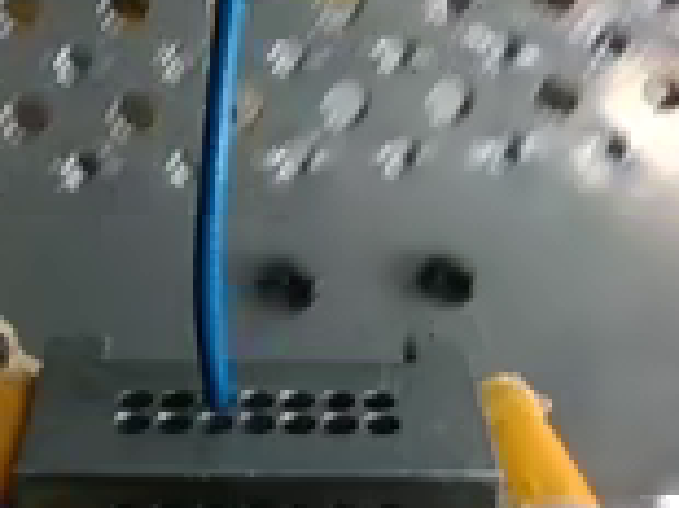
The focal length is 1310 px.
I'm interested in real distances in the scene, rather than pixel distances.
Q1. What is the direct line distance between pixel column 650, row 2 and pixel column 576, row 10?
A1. 0.014 m

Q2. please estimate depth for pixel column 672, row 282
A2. 0.259 m

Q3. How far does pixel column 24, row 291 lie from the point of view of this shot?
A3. 0.245 m

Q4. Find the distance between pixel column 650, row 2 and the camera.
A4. 0.251 m

